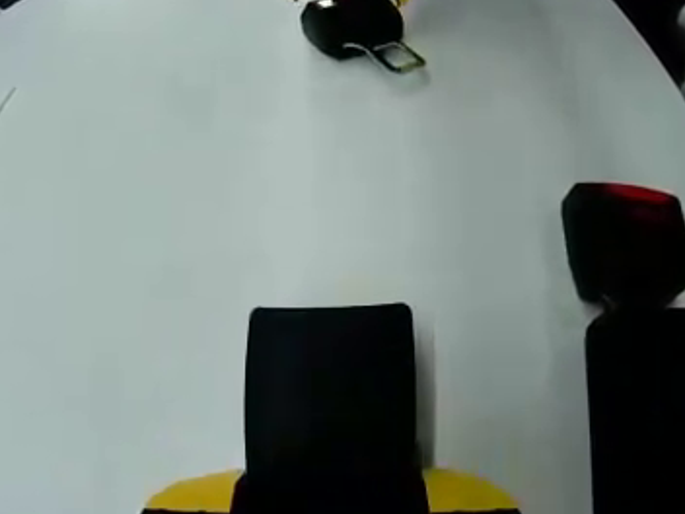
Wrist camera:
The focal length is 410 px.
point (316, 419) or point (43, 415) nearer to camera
point (316, 419)
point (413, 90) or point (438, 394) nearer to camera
point (438, 394)
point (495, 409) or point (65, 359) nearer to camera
point (495, 409)
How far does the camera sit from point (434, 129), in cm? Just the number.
18.9
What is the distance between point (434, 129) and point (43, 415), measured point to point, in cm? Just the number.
22.9
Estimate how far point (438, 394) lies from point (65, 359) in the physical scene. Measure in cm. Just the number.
16.1
